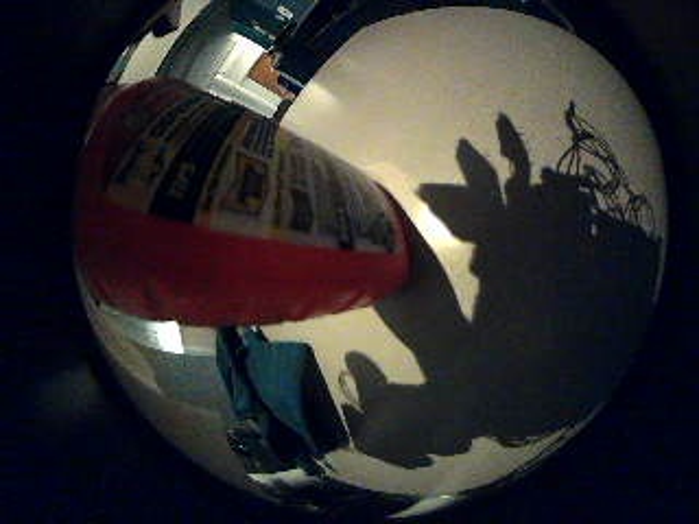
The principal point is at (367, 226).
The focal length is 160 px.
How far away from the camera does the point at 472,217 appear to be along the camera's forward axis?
0.243ft

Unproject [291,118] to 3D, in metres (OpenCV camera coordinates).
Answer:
(-0.212, -0.268, 0.354)

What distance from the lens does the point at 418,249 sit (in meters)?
0.088

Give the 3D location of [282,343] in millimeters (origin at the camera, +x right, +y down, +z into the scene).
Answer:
(-90, 123, 125)

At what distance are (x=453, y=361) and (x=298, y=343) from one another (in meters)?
0.133

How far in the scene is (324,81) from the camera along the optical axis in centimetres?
29.5

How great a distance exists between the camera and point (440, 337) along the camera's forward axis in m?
0.068

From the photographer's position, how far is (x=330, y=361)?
0.103 m

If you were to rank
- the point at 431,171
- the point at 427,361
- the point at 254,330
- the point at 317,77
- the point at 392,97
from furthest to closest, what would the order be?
the point at 317,77 > the point at 254,330 > the point at 392,97 > the point at 431,171 > the point at 427,361

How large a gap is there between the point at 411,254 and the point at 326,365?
120 mm

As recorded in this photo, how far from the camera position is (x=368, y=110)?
0.152 m

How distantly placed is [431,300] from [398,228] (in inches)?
1.69

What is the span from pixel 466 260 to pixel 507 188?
42 millimetres

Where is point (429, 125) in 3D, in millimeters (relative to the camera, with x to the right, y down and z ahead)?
(40, -69, 103)

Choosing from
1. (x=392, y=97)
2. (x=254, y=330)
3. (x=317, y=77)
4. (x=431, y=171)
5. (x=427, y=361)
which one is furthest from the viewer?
(x=317, y=77)

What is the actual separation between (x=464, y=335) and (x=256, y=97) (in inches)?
268.63

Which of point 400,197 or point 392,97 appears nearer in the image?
point 400,197

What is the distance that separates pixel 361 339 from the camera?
94mm

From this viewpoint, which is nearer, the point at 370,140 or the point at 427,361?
the point at 427,361

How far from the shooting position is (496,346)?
0.165ft

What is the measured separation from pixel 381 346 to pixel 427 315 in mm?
37

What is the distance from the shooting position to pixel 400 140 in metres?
0.115

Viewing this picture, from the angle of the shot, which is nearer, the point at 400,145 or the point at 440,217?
the point at 440,217
